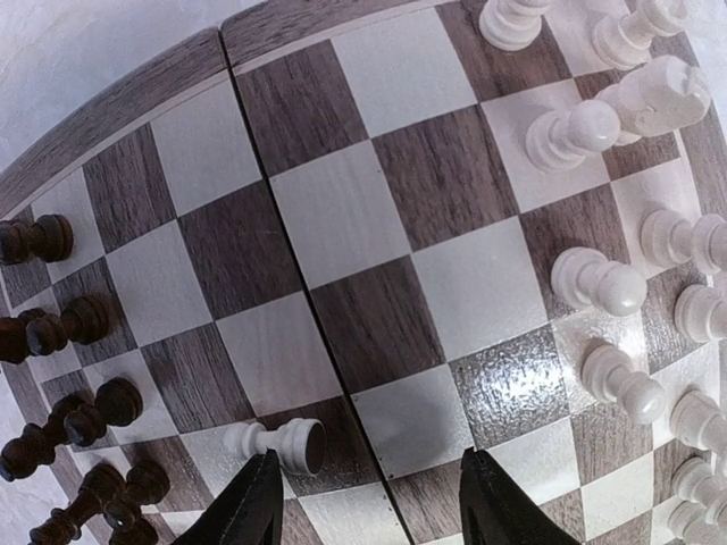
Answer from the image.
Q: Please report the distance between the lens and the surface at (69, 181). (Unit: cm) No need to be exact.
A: About 10 centimeters.
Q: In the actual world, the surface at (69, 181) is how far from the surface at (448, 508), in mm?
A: About 160 millimeters.
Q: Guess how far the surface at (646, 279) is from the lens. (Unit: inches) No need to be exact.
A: About 4 inches.
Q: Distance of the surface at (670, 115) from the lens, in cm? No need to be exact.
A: About 7 centimeters.
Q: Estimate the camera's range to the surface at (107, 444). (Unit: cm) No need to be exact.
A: About 12 centimeters.
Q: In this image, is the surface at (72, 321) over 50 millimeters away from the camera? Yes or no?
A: Yes.
